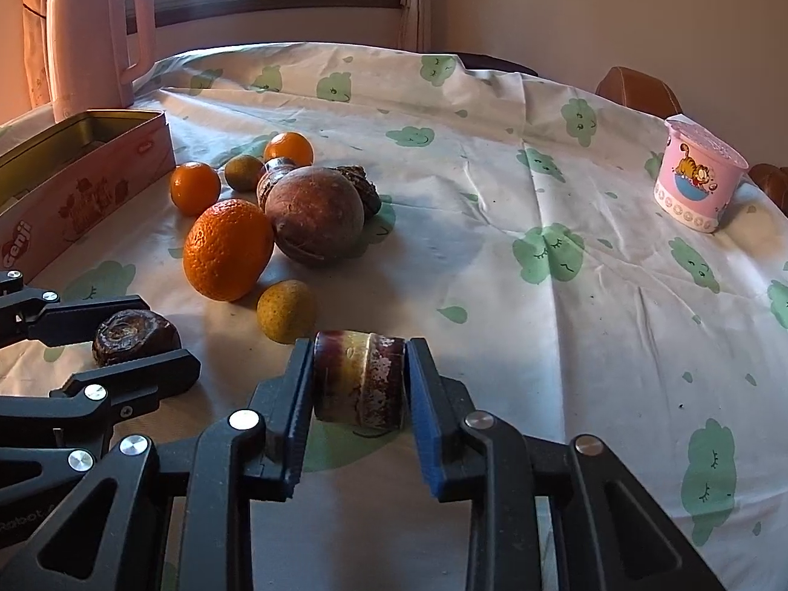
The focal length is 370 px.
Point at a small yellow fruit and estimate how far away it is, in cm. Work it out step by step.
Pixel: (287, 306)
Edge pixels: (258, 319), (316, 305)
Span in pixels = sqrt((316 - 258)^2 + (319 - 305)^2) = 60 px
Real span ≈ 2.4 cm
Distance from the camera = focal length * real span / span in pixels = 370 * 2.4 / 60 = 14.8 cm
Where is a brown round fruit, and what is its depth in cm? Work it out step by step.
Pixel: (314, 210)
Edge pixels: (299, 168), (332, 261)
Span in pixels = sqrt((332 - 299)^2 + (261 - 168)^2) = 99 px
Real span ≈ 4.7 cm
Distance from the camera = focal length * real span / span in pixels = 370 * 4.7 / 99 = 17.6 cm
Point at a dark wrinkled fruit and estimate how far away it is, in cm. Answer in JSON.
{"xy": [126, 336], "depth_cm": 11.9}
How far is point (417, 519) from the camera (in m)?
0.09
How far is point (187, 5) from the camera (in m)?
1.03
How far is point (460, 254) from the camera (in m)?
0.20
